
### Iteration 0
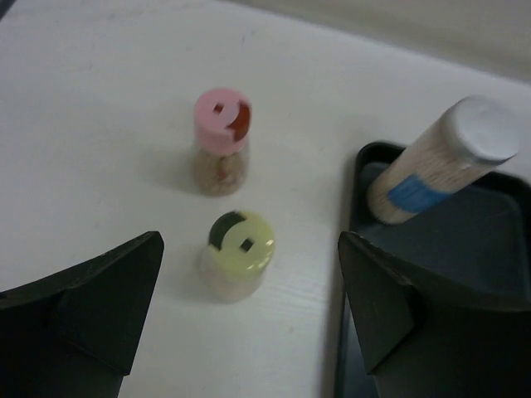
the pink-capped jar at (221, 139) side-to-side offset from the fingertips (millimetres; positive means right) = -25

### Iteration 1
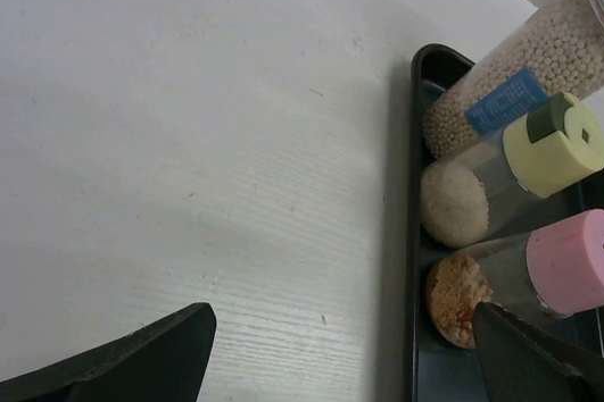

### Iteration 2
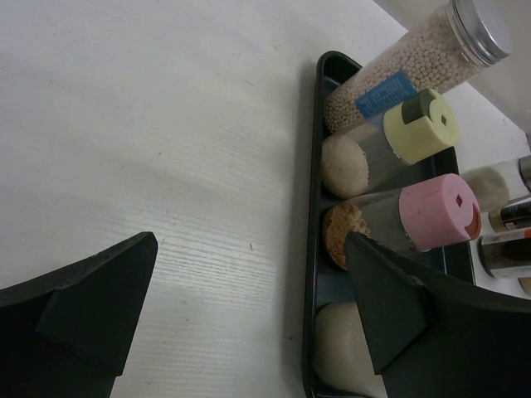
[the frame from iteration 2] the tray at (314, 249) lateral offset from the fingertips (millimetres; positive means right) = 48

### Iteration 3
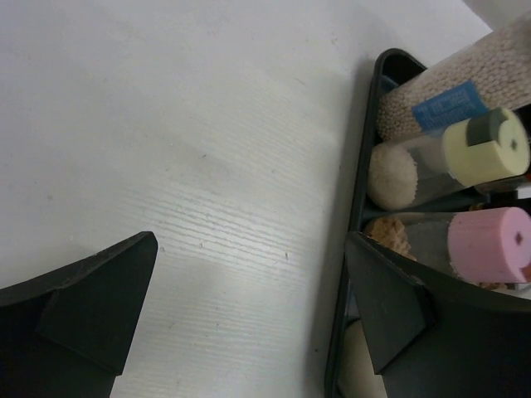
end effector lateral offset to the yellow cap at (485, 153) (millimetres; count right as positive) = 150
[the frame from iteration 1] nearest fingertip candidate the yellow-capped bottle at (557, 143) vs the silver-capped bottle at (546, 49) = yellow-capped bottle
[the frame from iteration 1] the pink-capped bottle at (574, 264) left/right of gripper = right
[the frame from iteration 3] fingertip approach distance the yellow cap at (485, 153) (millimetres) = 73
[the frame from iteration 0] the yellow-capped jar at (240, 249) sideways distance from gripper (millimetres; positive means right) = -9
